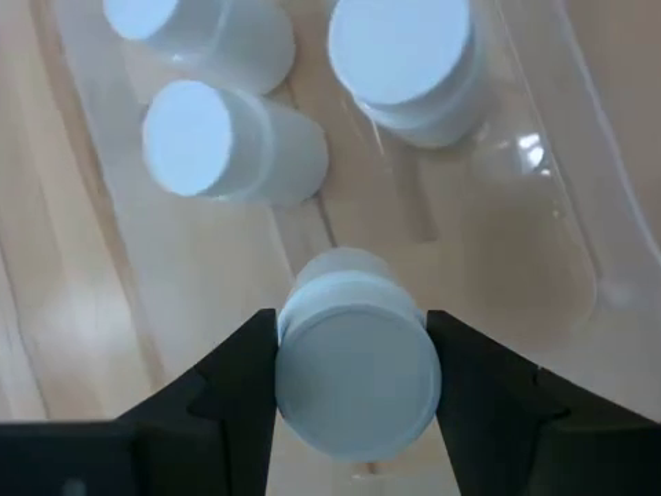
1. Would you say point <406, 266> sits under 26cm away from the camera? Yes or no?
yes
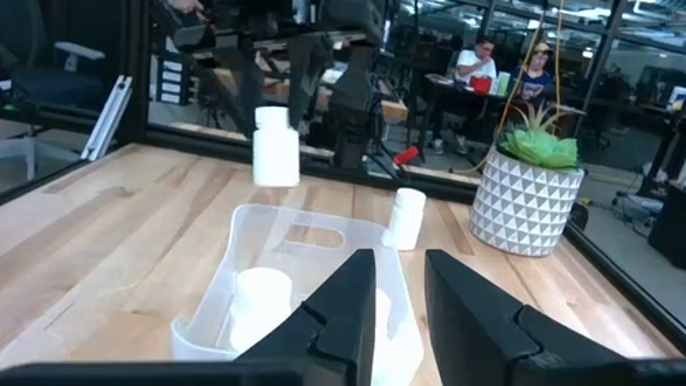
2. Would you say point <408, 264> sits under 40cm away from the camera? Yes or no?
no
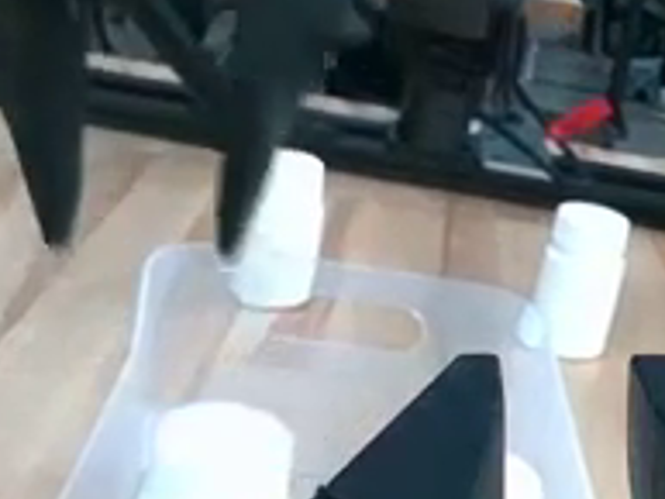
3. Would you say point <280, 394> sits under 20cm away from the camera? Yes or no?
no
